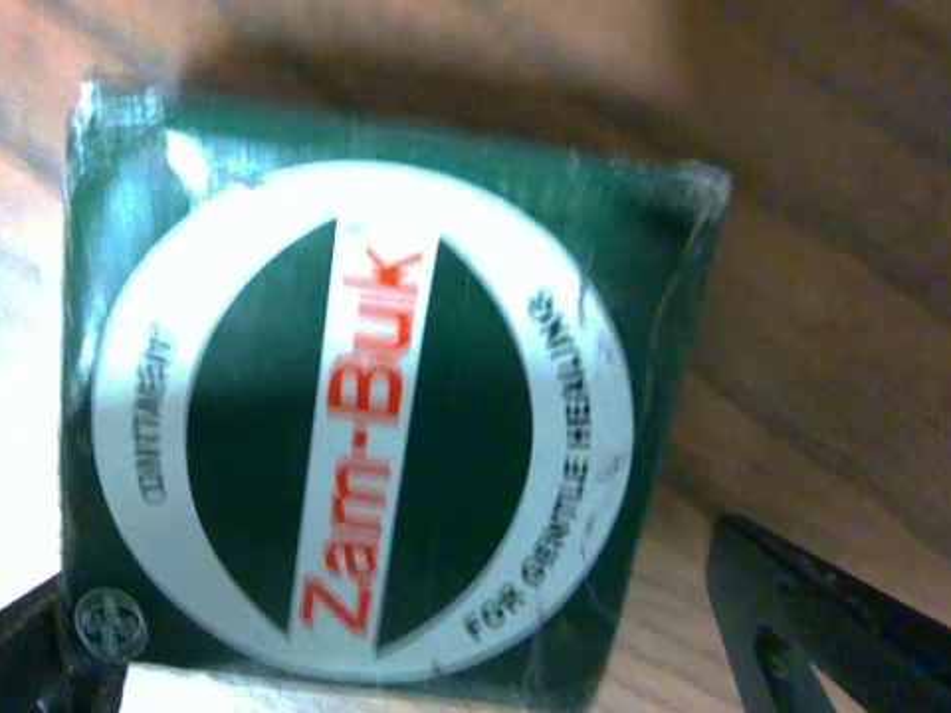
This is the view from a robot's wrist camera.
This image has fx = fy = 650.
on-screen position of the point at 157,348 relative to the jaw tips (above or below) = Above.
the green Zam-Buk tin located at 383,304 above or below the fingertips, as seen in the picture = Above.
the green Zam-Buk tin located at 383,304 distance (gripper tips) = 51 mm.
